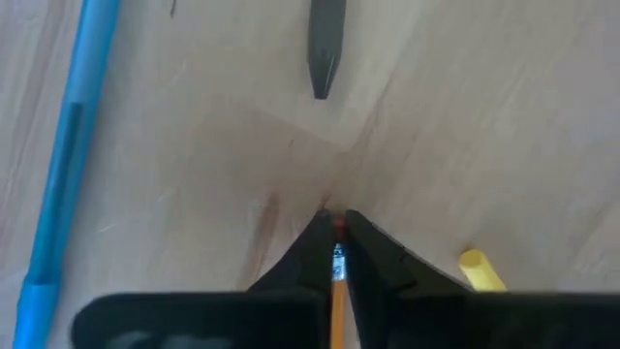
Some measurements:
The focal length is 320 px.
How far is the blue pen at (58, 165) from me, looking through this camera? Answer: 9.0 cm
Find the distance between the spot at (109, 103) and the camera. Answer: 8.9 cm
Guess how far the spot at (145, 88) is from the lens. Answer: 8.9 cm
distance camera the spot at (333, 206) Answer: 10.0 cm
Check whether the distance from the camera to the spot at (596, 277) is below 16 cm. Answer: yes
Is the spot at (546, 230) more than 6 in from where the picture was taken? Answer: no
